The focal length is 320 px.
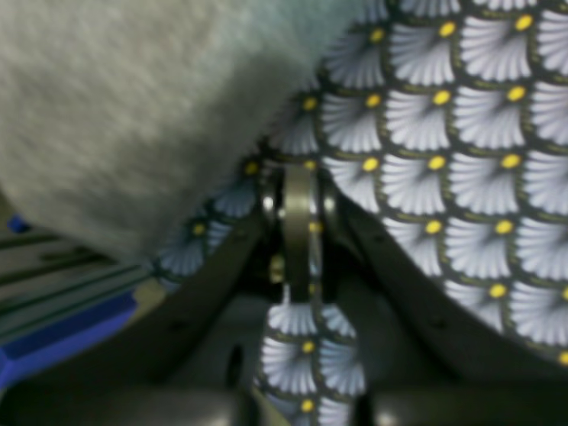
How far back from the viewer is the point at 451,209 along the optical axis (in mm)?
129

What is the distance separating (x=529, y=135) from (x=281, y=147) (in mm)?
100

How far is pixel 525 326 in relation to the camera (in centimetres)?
12.5

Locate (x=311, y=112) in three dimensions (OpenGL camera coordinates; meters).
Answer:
(0.012, 0.043, -0.138)

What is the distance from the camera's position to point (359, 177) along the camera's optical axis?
0.14 metres

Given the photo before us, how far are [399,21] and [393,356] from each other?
0.411 feet

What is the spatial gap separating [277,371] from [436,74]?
0.15 metres

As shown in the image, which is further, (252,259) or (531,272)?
(531,272)

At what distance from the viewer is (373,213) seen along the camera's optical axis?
0.449ft

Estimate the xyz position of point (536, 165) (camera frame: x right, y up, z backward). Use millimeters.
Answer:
(100, 19, -119)

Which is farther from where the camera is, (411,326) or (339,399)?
(339,399)

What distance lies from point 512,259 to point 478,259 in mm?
13

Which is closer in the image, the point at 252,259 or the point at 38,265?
the point at 252,259

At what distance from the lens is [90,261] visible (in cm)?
27.4

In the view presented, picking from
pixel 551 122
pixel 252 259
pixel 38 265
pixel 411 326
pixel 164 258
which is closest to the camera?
pixel 411 326

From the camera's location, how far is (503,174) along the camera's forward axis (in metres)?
0.12

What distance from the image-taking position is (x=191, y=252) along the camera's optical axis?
0.512 ft

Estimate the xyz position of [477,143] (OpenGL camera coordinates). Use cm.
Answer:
(7.8, 2.8, -12.4)

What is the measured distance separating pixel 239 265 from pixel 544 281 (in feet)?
0.41

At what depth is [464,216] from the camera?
0.420ft

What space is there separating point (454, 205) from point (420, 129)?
0.111 ft

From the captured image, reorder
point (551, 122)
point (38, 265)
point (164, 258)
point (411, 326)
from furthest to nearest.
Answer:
point (38, 265) > point (164, 258) > point (551, 122) > point (411, 326)

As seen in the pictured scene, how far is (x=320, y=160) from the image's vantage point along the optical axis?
139mm
